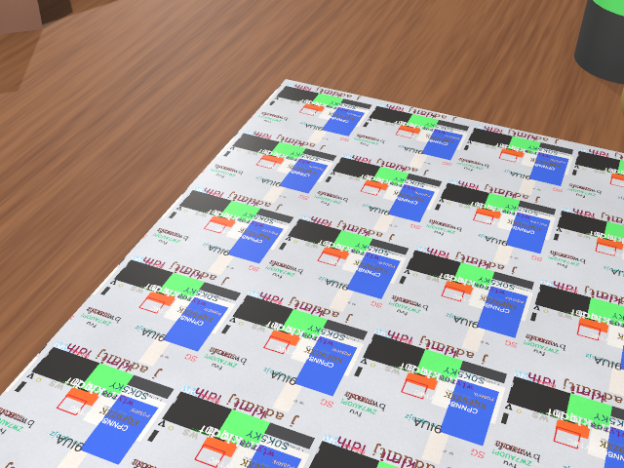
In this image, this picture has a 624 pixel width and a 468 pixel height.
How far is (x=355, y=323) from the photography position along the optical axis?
326 mm

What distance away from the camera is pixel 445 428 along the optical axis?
28.7cm

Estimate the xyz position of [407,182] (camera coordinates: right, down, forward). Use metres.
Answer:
(0.046, -0.025, 0.400)

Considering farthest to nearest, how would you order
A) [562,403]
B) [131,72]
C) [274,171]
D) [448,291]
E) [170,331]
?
[131,72] > [274,171] > [448,291] > [170,331] > [562,403]

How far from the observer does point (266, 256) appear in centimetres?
35.5

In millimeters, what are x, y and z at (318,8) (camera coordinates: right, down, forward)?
(4, -151, 553)

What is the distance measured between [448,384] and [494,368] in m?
0.020

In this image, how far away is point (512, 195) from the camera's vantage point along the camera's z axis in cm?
39.4

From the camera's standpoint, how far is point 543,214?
383 millimetres

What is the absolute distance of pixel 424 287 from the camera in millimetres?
343

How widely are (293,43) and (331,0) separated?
2.74 inches

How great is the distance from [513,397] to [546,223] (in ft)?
0.351

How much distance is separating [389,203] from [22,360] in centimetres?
17.5

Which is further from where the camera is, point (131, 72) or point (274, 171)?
point (131, 72)

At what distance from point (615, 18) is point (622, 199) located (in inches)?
5.00

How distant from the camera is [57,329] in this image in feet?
1.051

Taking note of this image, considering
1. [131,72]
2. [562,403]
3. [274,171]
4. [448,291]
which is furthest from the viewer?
[131,72]

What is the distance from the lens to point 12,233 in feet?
1.196

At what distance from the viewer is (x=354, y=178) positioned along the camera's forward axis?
40.1cm

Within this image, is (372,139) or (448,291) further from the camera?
(372,139)

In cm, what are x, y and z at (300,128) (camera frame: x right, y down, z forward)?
(-0.6, -5.6, 43.6)

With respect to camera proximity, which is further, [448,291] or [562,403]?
[448,291]

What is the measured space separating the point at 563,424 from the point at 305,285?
0.114m
